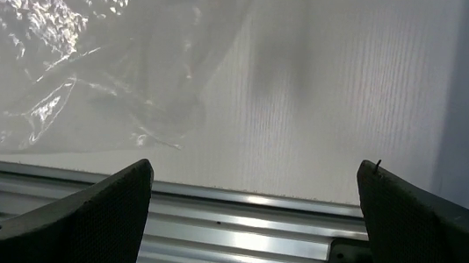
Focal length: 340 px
side shift to align with the bag at <66, 34> (centimetres): 18 left
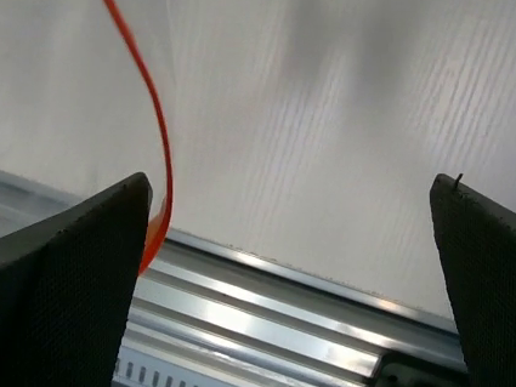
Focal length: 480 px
side shift to align with the zipper at <140, 67> (centimetres): 9 left
